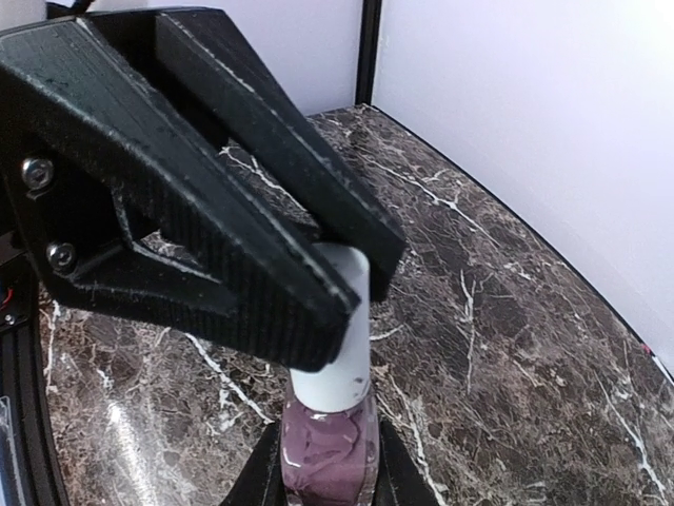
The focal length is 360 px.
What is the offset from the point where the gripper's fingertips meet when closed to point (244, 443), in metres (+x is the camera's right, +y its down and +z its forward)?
(-0.078, 0.127, 0.210)

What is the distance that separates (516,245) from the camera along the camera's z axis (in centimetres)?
49.3

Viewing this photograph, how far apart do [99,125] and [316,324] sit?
0.134 feet

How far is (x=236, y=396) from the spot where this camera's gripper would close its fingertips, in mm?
273

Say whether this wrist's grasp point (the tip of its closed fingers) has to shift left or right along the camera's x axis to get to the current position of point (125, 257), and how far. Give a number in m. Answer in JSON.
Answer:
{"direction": "left", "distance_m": 0.046}

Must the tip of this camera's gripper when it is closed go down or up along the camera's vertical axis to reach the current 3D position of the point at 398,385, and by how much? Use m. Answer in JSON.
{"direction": "down", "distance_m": 0.083}

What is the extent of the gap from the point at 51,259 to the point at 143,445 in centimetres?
31.6

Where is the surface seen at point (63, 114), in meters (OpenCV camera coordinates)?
(-0.039, -0.021, 0.041)

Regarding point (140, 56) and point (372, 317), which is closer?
point (140, 56)

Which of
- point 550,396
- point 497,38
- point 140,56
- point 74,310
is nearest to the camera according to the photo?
point 140,56

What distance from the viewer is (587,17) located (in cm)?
32.2

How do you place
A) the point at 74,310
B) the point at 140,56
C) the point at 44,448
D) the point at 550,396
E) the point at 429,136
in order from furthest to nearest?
the point at 429,136
the point at 74,310
the point at 550,396
the point at 44,448
the point at 140,56

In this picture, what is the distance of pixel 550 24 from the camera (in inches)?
14.77

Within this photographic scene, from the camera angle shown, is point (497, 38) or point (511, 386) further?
point (497, 38)

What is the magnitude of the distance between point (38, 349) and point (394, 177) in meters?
0.582

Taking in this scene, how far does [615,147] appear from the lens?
0.368 metres

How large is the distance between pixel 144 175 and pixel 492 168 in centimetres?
63.7

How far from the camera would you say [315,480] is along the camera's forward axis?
64 mm

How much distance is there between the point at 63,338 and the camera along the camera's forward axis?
1.161 feet

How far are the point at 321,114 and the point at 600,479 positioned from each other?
2.545 feet

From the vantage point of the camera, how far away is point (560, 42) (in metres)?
0.375

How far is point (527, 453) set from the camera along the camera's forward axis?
29.5cm

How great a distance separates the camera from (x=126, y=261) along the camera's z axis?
0.236 feet

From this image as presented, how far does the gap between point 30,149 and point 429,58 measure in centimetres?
70.0

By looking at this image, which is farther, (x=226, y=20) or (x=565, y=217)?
(x=565, y=217)

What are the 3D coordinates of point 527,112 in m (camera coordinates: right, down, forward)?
(0.314, -0.221, 0.476)

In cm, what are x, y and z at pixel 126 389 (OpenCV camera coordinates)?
(-21.3, 14.4, 32.6)
